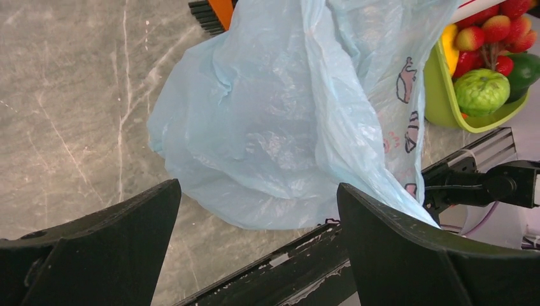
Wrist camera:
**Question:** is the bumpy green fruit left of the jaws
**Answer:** no

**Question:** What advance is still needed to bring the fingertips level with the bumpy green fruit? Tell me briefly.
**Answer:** Around 254 millimeters to go.

